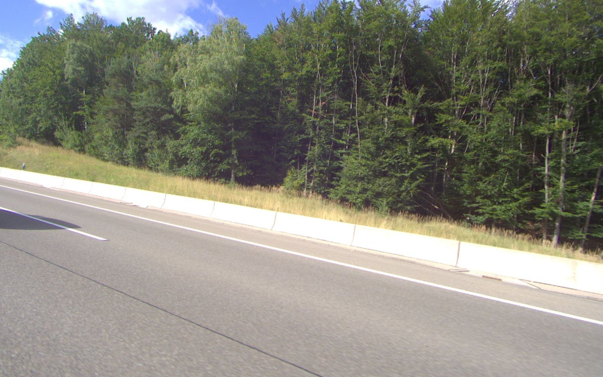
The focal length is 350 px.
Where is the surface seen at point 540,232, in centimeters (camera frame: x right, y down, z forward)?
(2032, 367, 3070)

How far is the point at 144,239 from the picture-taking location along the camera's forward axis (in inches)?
346

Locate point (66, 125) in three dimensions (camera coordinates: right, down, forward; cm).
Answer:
(-3506, -913, 5204)

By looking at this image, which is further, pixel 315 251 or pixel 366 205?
pixel 366 205

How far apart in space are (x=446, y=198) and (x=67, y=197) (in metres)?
32.0

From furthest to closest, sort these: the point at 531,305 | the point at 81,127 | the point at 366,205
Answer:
the point at 81,127 > the point at 366,205 > the point at 531,305

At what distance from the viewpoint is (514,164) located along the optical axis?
32405mm

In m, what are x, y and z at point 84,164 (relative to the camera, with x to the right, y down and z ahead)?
(-21.69, -2.29, 34.78)

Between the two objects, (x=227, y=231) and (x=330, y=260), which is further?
(x=227, y=231)

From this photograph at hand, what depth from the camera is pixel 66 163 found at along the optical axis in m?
33.7

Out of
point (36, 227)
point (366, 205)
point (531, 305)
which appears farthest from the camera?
point (366, 205)

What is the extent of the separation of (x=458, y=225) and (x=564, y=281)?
2421cm

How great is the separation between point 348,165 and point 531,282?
74.2ft

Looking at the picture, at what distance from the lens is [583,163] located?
2991 cm

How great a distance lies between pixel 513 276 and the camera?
10371 millimetres

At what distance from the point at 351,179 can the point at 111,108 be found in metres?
30.0

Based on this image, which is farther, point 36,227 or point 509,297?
point 36,227

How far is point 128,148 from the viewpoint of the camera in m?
42.6

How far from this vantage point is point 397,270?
9.34 meters

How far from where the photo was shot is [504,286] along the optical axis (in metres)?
9.22

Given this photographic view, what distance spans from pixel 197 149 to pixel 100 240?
29.0 metres

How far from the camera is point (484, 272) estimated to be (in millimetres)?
10659

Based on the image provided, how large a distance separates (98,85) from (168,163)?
23.9 m
